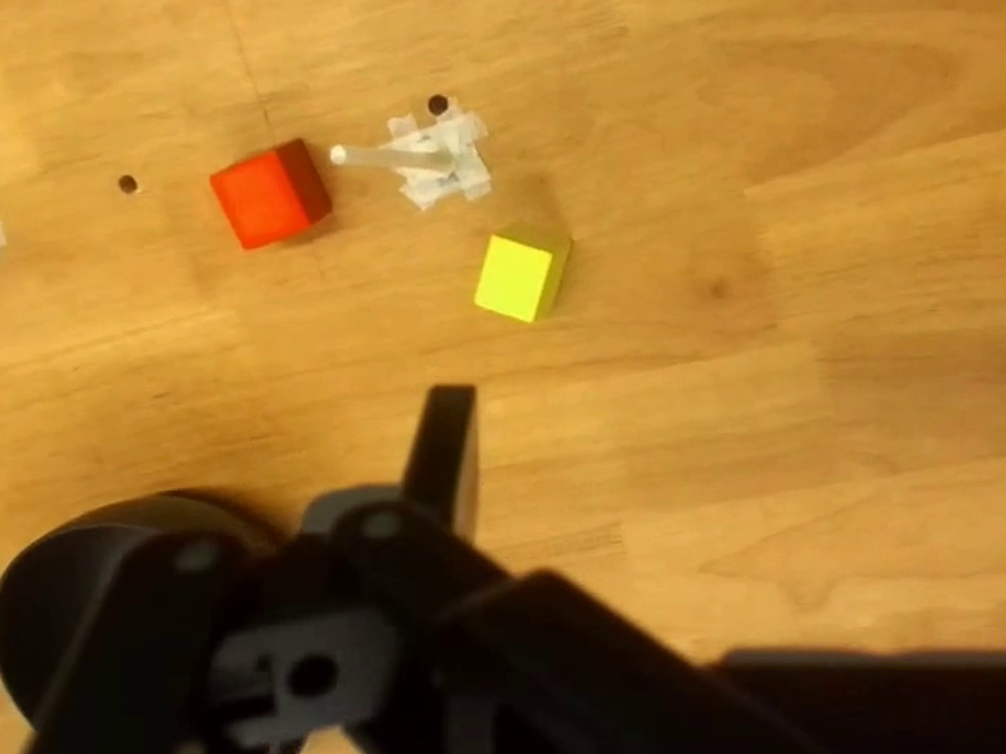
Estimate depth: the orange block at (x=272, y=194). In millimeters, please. 459 millimeters.
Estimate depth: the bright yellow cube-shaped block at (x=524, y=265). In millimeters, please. 453 millimeters.
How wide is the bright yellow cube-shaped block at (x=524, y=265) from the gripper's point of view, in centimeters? 3.4 centimeters.
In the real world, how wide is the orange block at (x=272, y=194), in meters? 0.045 meters.
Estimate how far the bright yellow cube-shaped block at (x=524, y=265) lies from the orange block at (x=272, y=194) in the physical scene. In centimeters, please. 11.6 centimeters.
